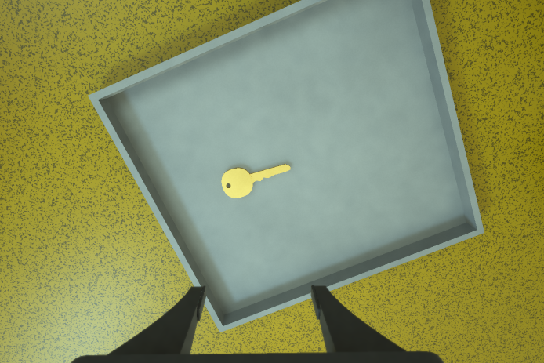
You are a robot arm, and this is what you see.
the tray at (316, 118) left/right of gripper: right
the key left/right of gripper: left
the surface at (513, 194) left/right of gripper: right
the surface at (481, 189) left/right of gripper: right
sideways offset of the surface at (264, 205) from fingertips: 0.4 cm to the right
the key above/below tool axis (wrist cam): 0.2 cm up
